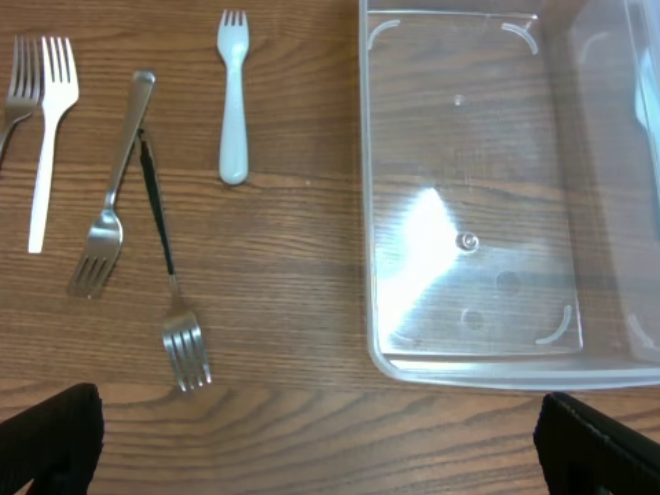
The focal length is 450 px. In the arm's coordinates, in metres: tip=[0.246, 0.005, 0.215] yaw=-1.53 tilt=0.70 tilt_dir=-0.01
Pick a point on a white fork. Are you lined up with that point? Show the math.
White fork: at (46, 138)
Going straight down, the gripper lands at: (304, 375)
Offset right in the picture ≈ -0.205 m
Offset up in the picture ≈ 0.175 m
Picture right, in the arm's axes = (cos(yaw), sin(yaw)) = (cos(-1.53), sin(-1.53)) = (0.041, -0.999)
Picture up, in the arm's axes = (-sin(yaw), cos(yaw)) = (0.999, 0.041)
Move = offset right * picture right + offset up * picture up = -0.205 * (0.041, -0.999) + 0.175 * (0.999, 0.041) = (0.166, 0.212) m
Target = tip + move = (0.246, 0.005) + (0.166, 0.212) = (0.412, 0.217) m
Distance to move = sqrt(0.166^2 + 0.212^2) = 0.269 m
Lined up (within 0.02 m)? 0.269 >= 0.02, so no
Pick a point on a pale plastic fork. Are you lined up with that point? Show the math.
Pale plastic fork: at (235, 95)
Going straight down, the gripper lands at: (304, 375)
Offset right in the picture ≈ -0.060 m
Offset up in the picture ≈ 0.216 m
Picture right, in the arm's axes = (cos(yaw), sin(yaw)) = (cos(-1.53), sin(-1.53)) = (0.041, -0.999)
Picture up, in the arm's axes = (-sin(yaw), cos(yaw)) = (0.999, 0.041)
Move = offset right * picture right + offset up * picture up = -0.060 * (0.041, -0.999) + 0.216 * (0.999, 0.041) = (0.213, 0.069) m
Target = tip + move = (0.246, 0.005) + (0.213, 0.069) = (0.459, 0.074) m
Distance to move = sqrt(0.213^2 + 0.069^2) = 0.224 m
Lined up (within 0.02 m)? 0.224 >= 0.02, so no
